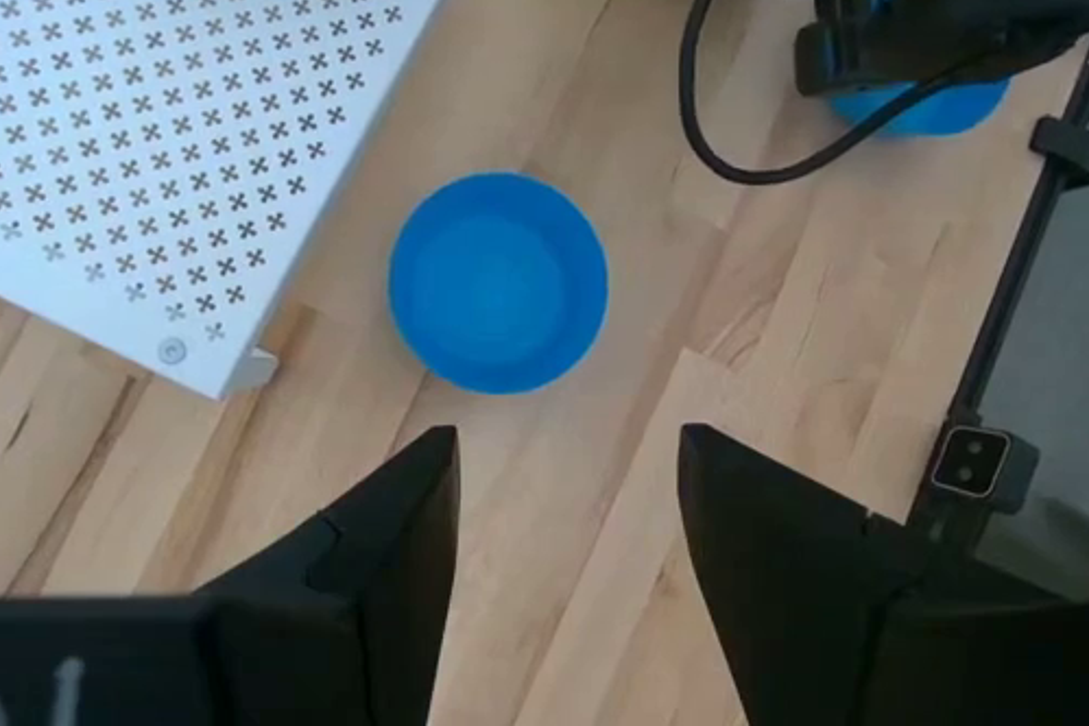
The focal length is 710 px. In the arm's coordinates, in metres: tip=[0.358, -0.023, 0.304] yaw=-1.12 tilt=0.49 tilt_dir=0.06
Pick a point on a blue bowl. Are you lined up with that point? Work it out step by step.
Blue bowl: pixel (496, 277)
Spot straight below the gripper: (424, 427)
Offset right in the image ≈ 0.042 m
Offset up in the image ≈ 0.089 m
Image right, in the arm's axes = (cos(yaw), sin(yaw)) = (cos(-1.12), sin(-1.12)) = (0.436, -0.900)
Image up, in the arm's axes = (-sin(yaw), cos(yaw)) = (0.900, 0.436)
Move = offset right * image right + offset up * image up = 0.042 * (0.436, -0.900) + 0.089 * (0.900, 0.436) = (0.098, 0.001) m
New position = tip + move = (0.358, -0.023) + (0.098, 0.001) = (0.456, -0.022) m
Distance to move = sqrt(0.098^2 + 0.001^2) = 0.098 m
Lined up (within 0.02 m)? 0.098 >= 0.02, so no
